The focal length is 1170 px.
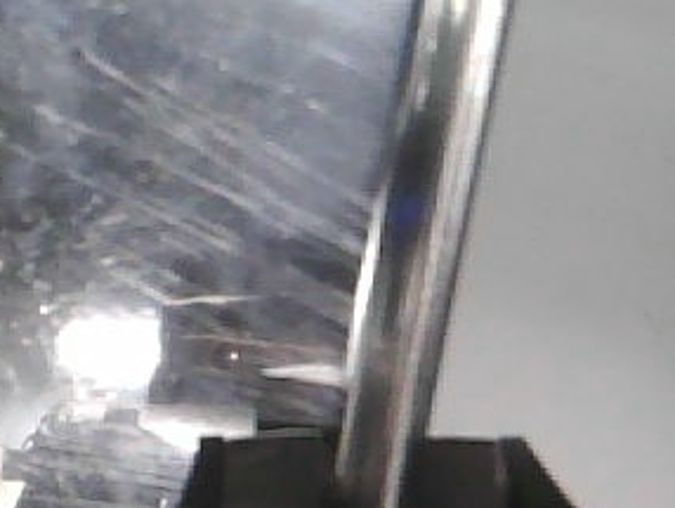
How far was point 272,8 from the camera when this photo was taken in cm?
15.9

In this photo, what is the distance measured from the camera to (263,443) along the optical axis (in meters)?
0.116

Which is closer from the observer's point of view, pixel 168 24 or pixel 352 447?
pixel 352 447

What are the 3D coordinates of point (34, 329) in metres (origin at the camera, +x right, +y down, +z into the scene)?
(-0.046, 0.011, 0.178)

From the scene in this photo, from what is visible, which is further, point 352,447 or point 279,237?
point 279,237

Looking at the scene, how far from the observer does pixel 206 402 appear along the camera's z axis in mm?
175

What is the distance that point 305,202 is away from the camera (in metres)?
0.163

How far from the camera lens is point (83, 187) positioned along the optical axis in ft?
0.563

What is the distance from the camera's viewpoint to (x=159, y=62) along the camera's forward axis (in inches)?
6.49

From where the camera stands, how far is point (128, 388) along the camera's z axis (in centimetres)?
17.8

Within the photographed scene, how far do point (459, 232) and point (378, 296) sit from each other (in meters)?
0.013

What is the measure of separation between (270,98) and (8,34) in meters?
0.041

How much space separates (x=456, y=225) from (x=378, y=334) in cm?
1.5

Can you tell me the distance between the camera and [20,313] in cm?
17.8

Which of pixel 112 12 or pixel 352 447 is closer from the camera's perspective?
pixel 352 447

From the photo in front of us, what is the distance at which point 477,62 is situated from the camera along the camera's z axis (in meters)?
0.126

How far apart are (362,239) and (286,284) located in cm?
1.5

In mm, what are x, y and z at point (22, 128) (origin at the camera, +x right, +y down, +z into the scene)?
(-47, -19, 173)

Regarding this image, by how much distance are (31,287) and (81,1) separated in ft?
0.143

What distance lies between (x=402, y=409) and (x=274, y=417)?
59 millimetres

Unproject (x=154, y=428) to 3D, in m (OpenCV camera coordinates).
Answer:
(-0.028, 0.026, 0.178)
